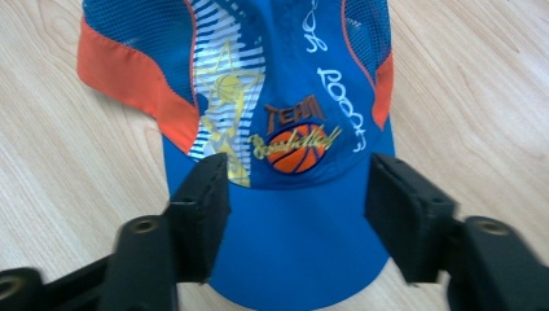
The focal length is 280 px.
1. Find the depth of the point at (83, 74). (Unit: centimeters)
16.7
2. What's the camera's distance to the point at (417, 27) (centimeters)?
23.5
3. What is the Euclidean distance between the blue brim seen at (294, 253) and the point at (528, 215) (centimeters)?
18.7
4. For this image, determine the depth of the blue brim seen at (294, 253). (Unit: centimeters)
16.5
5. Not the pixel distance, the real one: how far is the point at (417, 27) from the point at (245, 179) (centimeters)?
20.0
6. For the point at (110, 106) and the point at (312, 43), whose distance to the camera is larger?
point at (110, 106)
